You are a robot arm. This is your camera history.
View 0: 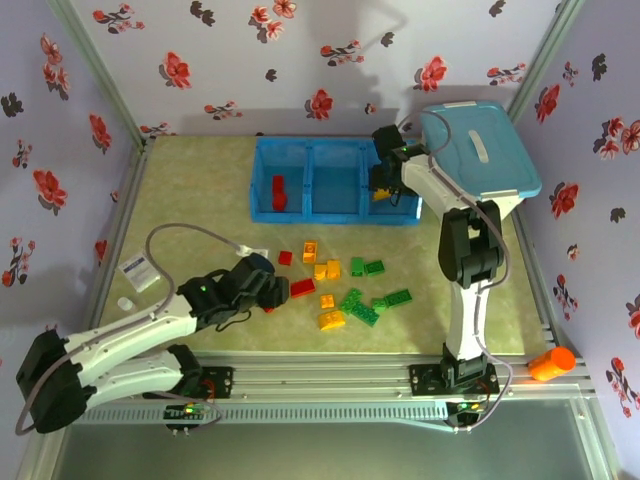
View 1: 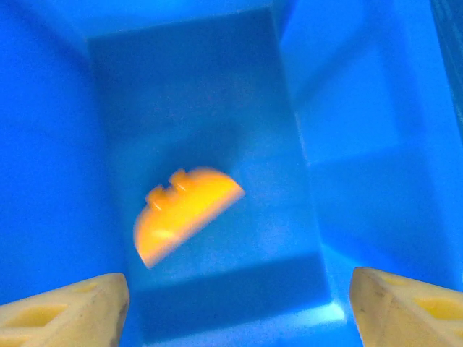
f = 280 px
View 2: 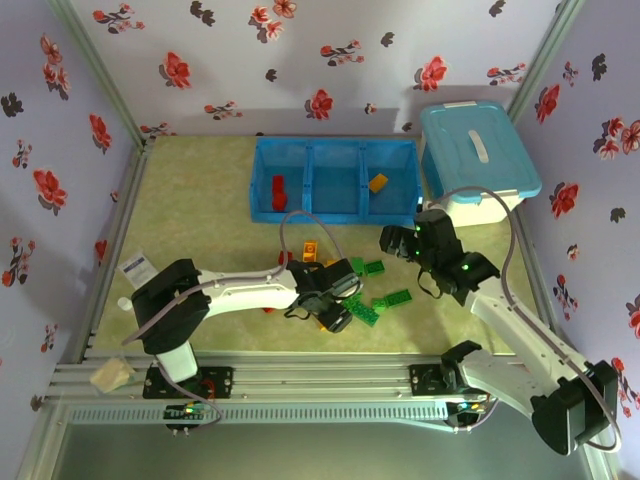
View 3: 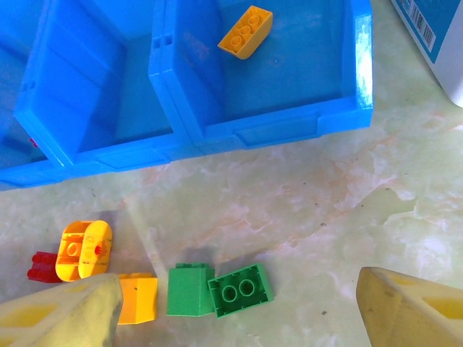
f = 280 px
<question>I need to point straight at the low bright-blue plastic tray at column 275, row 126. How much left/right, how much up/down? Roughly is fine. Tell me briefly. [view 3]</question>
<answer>Go 3 centimetres to the right and 1 centimetre up.</answer>
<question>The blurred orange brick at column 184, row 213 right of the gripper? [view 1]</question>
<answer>no</answer>
